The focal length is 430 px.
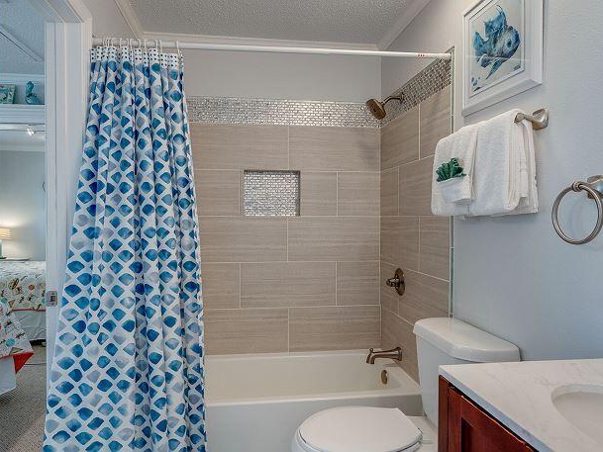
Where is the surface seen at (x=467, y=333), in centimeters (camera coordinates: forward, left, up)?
(168, -64, -42)

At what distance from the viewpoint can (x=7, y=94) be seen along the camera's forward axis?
135 inches

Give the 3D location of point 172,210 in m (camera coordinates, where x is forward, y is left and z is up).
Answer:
(1.69, 0.51, 0.06)

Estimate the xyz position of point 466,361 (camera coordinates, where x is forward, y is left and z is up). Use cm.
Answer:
(151, -58, -47)

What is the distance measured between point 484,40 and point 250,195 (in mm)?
1642

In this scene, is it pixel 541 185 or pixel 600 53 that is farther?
pixel 541 185

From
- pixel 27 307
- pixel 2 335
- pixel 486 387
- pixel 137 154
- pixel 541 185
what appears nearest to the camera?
pixel 486 387

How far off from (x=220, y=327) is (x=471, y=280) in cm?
164

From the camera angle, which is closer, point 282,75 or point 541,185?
point 541,185

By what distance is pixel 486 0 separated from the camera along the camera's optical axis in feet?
5.57

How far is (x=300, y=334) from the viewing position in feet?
9.46

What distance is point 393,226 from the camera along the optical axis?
271cm

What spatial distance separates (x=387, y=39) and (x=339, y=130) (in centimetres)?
65

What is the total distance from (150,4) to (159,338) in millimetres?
1845

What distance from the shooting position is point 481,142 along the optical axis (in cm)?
155

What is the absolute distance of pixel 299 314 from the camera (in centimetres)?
288

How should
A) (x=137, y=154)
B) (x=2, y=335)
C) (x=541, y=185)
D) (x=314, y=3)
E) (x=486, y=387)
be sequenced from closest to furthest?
(x=486, y=387) < (x=541, y=185) < (x=137, y=154) < (x=314, y=3) < (x=2, y=335)

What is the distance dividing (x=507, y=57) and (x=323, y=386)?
2.15 meters

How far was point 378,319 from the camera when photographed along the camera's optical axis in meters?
2.97

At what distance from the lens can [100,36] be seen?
194 centimetres

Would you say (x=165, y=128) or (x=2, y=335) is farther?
(x=2, y=335)

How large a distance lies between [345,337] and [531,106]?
194cm

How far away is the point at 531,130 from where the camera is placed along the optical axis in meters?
1.42
